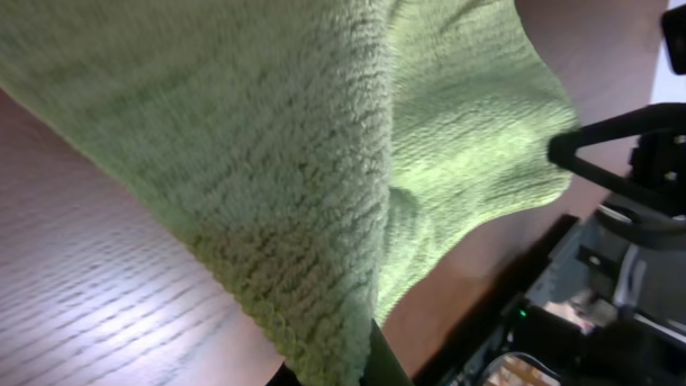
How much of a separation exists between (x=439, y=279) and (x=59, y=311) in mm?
290

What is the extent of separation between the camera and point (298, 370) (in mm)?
61

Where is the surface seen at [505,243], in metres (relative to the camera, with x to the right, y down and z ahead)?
(0.189, 0.059, 0.427)

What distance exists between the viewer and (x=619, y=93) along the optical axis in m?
0.568

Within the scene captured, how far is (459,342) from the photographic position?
15.57 inches

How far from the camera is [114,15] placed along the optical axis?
12.9 cm

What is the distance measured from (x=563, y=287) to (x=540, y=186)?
36.5 centimetres

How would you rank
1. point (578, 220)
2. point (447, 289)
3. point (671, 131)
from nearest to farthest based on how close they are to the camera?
point (671, 131) < point (447, 289) < point (578, 220)

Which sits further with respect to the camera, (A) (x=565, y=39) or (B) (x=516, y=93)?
(A) (x=565, y=39)

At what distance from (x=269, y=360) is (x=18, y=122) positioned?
18.5cm

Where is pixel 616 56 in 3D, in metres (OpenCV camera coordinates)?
(0.390, -0.194, 0.519)

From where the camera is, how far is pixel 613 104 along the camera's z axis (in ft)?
1.833

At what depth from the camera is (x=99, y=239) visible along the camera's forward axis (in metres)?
0.155

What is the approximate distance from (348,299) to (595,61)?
544 mm

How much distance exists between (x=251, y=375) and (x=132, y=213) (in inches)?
5.16

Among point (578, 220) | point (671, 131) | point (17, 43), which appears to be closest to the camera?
point (17, 43)

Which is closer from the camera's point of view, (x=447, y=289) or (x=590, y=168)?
(x=590, y=168)

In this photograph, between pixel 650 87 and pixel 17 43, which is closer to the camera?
pixel 17 43

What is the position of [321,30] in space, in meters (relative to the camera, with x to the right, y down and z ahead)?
(-0.008, -0.056, 0.126)

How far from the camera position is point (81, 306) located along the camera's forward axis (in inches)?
6.17

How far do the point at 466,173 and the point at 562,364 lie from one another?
10.54 inches

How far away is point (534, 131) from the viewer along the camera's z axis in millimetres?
224

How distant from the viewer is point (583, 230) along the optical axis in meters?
0.547
